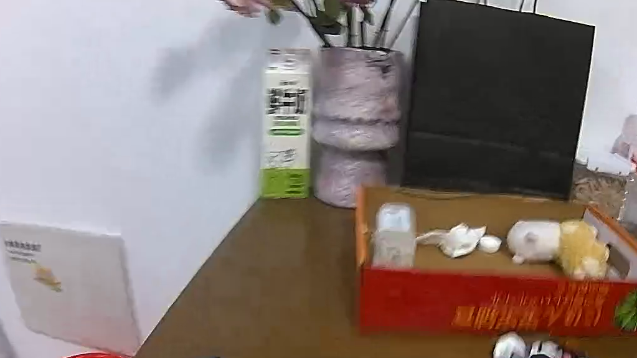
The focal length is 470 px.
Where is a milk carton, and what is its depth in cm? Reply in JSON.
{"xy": [287, 127], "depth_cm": 67.2}
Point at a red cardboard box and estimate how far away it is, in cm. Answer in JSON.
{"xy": [505, 308], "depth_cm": 41.0}
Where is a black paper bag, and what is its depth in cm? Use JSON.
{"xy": [495, 103], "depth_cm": 62.5}
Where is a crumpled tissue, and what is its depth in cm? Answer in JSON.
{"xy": [458, 240], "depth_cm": 57.3}
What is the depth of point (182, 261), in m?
0.896
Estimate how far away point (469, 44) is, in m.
0.597
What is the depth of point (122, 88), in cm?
75.5
